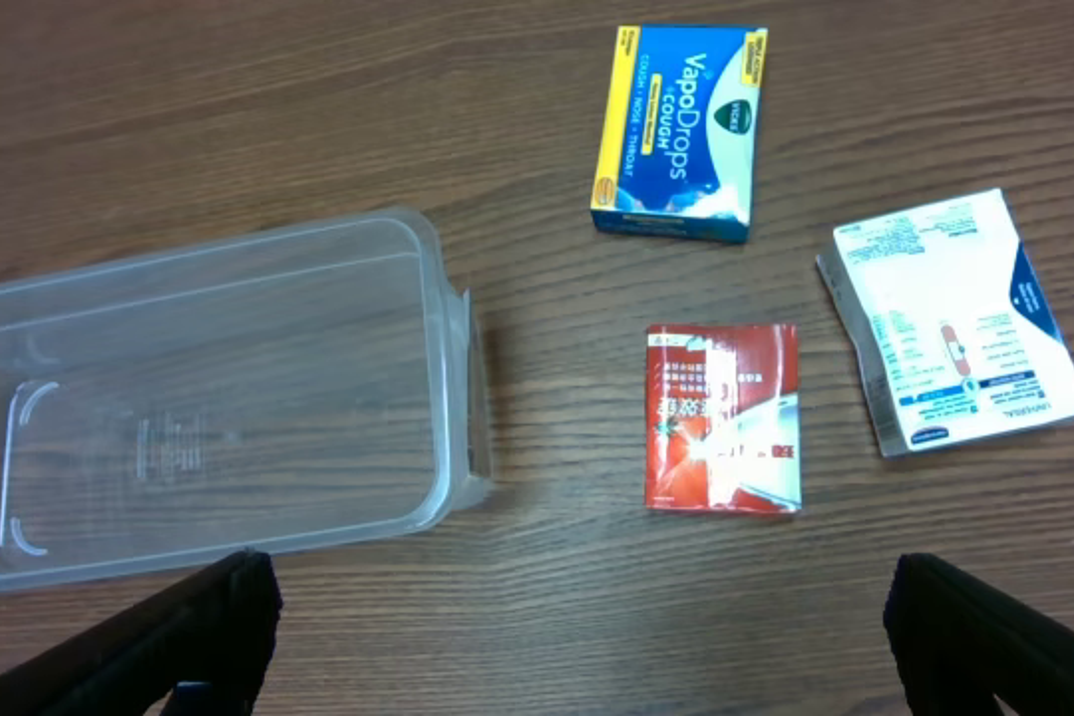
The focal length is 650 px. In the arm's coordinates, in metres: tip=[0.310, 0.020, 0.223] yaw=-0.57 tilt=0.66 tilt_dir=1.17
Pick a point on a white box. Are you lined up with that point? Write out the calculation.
White box: at (969, 376)
Going straight down, the gripper lands at: (633, 528)
Error right in the picture: about 0.147 m
Error up in the picture: about 0.067 m
Picture right, in the arm's axes = (cos(yaw), sin(yaw)) = (cos(-0.57), sin(-0.57)) = (0.842, -0.540)
Picture up, in the arm's axes = (-sin(yaw), cos(yaw)) = (0.540, 0.842)
Move = error right * picture right + error up * picture up = 0.147 * (0.842, -0.540) + 0.067 * (0.540, 0.842) = (0.160, -0.023) m
New position = tip + move = (0.310, 0.020) + (0.160, -0.023) = (0.470, -0.003) m
Distance to move = sqrt(0.160^2 + (-0.023)^2) = 0.162 m
Lined up (within 0.02 m)? 0.162 >= 0.02, so no
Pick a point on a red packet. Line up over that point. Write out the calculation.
Red packet: at (722, 368)
Going straight down, the gripper lands at: (633, 528)
Error right in the picture: about 0.044 m
Error up in the picture: about 0.074 m
Picture right, in the arm's axes = (cos(yaw), sin(yaw)) = (cos(-0.57), sin(-0.57)) = (0.842, -0.540)
Picture up, in the arm's axes = (-sin(yaw), cos(yaw)) = (0.540, 0.842)
Move = error right * picture right + error up * picture up = 0.044 * (0.842, -0.540) + 0.074 * (0.540, 0.842) = (0.077, 0.039) m
New position = tip + move = (0.310, 0.020) + (0.077, 0.039) = (0.387, 0.059) m
Distance to move = sqrt(0.077^2 + 0.039^2) = 0.086 m
Lined up before moving (within 0.02 m)? 0.086 >= 0.02, so no
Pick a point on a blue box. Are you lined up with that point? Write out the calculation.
Blue box: at (673, 181)
Going straight down, the gripper lands at: (633, 528)
Error right in the picture: about 0.023 m
Error up in the picture: about 0.173 m
Picture right, in the arm's axes = (cos(yaw), sin(yaw)) = (cos(-0.57), sin(-0.57)) = (0.842, -0.540)
Picture up, in the arm's axes = (-sin(yaw), cos(yaw)) = (0.540, 0.842)
Move = error right * picture right + error up * picture up = 0.023 * (0.842, -0.540) + 0.173 * (0.540, 0.842) = (0.113, 0.133) m
New position = tip + move = (0.310, 0.020) + (0.113, 0.133) = (0.423, 0.153) m
Distance to move = sqrt(0.113^2 + 0.133^2) = 0.175 m
Lined up (within 0.02 m)? 0.175 >= 0.02, so no
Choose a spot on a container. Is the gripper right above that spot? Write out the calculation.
Container: at (213, 398)
Going straight down, the gripper lands at: (633, 528)
Error right in the picture: about -0.242 m
Error up in the picture: about 0.068 m
Picture right, in the arm's axes = (cos(yaw), sin(yaw)) = (cos(-0.57), sin(-0.57)) = (0.842, -0.540)
Picture up, in the arm's axes = (-sin(yaw), cos(yaw)) = (0.540, 0.842)
Move = error right * picture right + error up * picture up = -0.242 * (0.842, -0.540) + 0.068 * (0.540, 0.842) = (-0.167, 0.188) m
New position = tip + move = (0.310, 0.020) + (-0.167, 0.188) = (0.143, 0.208) m
Distance to move = sqrt((-0.167)^2 + 0.188^2) = 0.251 m
Lined up (within 0.02 m)? 0.251 >= 0.02, so no
